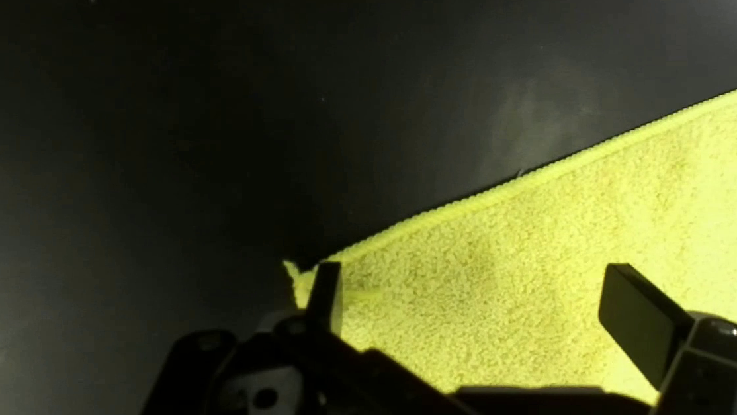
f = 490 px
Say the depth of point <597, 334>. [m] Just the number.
0.205

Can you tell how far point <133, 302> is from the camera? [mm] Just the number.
158

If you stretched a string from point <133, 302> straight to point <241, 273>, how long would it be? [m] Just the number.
0.034

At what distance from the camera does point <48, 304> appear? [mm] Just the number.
152

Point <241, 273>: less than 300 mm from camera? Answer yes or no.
yes

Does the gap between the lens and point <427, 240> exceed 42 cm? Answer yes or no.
no

